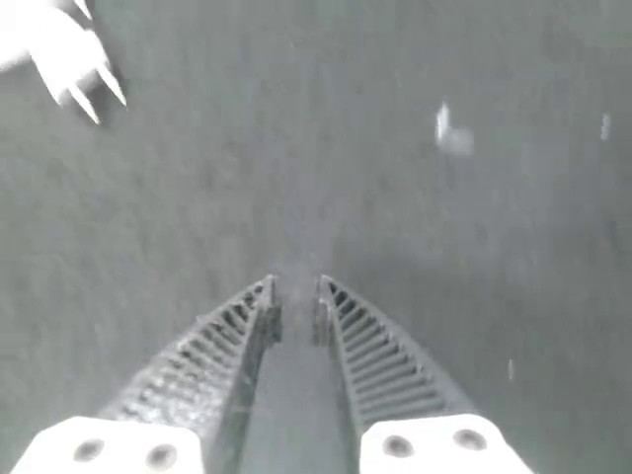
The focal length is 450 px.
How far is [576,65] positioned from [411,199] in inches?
3.03

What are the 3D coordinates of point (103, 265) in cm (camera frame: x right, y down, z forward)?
(-6.8, 1.1, 14.8)

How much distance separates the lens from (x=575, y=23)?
0.157 m

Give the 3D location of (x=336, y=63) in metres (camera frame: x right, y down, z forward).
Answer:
(0.009, -0.056, 0.151)

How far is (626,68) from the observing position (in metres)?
0.152

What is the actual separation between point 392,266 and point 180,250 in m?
0.068

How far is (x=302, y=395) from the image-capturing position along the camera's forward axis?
0.131 m

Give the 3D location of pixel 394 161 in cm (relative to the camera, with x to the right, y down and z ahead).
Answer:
(2.6, -2.2, 14.2)

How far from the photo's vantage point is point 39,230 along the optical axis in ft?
0.514

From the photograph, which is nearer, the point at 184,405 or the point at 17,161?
the point at 184,405

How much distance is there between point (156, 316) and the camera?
0.142 m

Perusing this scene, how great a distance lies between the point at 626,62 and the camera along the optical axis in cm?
15.2

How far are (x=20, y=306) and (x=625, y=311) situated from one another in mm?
191

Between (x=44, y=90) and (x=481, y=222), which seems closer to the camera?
(x=481, y=222)

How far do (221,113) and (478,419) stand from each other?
0.392ft

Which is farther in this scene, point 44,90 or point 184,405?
point 44,90

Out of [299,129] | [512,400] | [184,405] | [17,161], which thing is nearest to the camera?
[184,405]

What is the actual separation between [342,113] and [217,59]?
4.8 centimetres

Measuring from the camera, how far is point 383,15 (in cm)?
16.0

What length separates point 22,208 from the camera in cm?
16.6

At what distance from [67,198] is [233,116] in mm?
64

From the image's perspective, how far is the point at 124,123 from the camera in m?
0.158

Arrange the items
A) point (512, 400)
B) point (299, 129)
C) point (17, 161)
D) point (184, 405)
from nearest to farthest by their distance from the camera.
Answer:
point (184, 405), point (512, 400), point (299, 129), point (17, 161)
